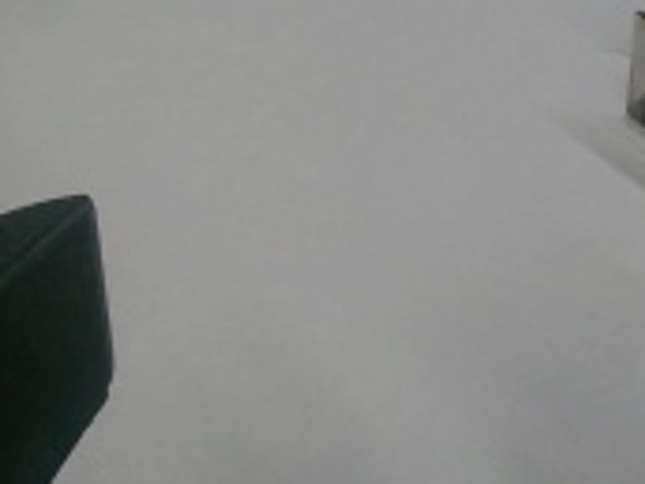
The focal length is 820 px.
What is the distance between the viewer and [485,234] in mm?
177

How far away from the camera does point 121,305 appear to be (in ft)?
0.588

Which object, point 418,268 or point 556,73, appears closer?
point 418,268

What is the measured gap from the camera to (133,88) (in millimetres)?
233

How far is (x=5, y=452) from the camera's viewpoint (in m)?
0.075

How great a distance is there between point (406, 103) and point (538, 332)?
0.078m

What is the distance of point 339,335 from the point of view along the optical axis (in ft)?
0.543

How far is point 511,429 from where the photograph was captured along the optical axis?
0.479ft

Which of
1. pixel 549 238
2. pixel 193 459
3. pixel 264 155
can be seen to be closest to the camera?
pixel 193 459

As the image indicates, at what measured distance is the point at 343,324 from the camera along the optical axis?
167mm

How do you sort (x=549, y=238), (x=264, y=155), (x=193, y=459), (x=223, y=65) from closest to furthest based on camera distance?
(x=193, y=459), (x=549, y=238), (x=264, y=155), (x=223, y=65)

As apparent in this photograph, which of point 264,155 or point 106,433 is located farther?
point 264,155

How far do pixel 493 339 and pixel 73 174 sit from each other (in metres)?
0.114

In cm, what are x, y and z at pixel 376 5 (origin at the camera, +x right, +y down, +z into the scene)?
(1.7, -7.2, 24.4)

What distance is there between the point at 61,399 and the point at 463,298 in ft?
0.326

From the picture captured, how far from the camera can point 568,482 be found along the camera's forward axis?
0.452 feet

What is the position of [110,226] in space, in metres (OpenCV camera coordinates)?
(-0.048, -0.004, 0.196)

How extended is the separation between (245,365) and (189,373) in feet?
0.036

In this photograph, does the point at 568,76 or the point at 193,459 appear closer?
the point at 193,459

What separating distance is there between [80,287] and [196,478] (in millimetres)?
75

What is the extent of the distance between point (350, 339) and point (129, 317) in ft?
0.155

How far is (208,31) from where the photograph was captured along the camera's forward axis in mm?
247

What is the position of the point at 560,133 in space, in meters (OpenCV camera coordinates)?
(0.059, -0.027, 0.195)
